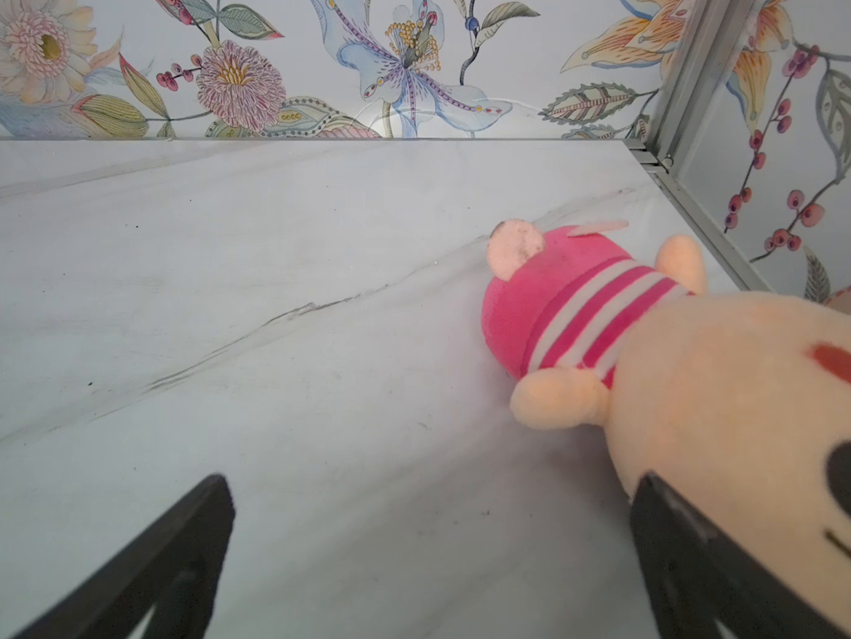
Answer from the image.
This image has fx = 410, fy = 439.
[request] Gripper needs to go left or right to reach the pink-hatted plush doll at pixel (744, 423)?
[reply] right
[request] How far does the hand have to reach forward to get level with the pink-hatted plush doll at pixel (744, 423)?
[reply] approx. 2.5 cm
